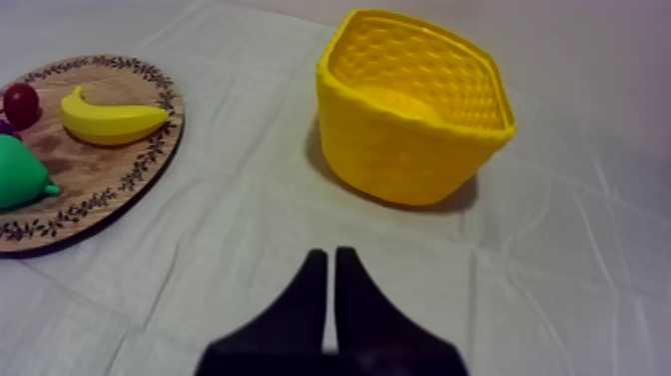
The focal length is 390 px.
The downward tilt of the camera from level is 47 deg.
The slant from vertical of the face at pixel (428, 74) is 13 deg.
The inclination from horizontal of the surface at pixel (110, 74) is 9 deg.
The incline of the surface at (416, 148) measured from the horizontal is 82 deg.
